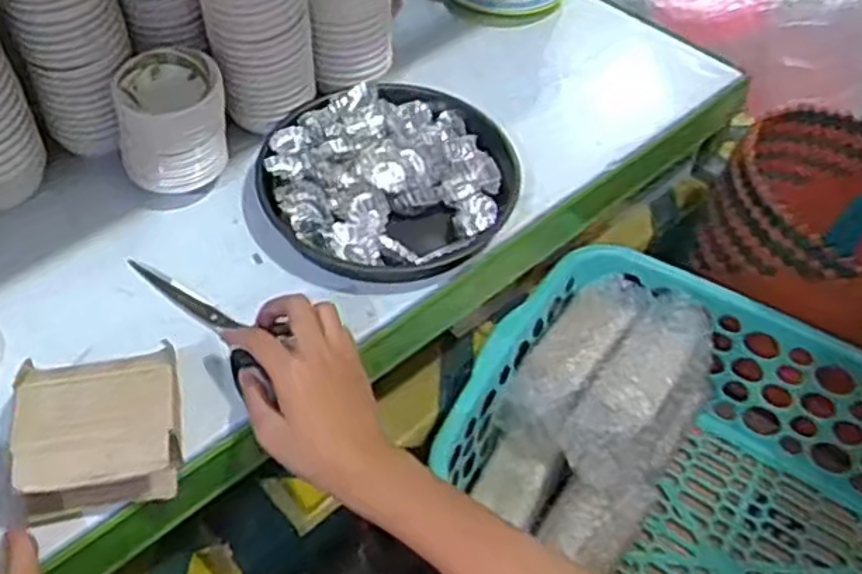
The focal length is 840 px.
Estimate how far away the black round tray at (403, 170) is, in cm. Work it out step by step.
Edges: (255, 182), (521, 182)
Physical size ≈ 22.8 cm
Size in pixels = 521 - 255 = 266 px
Distance = focal length · physical size / size in pixels = 840 · 22.8 / 266 = 72.0 cm
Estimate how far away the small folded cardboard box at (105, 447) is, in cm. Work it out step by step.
Edges: (170, 348), (28, 524)
Physical size ≈ 14.7 cm
Size in pixels = √((170 - 28)² + (524 - 348)²) = 226 px
Distance = focal length · physical size / size in pixels = 840 · 14.7 / 226 = 54.6 cm
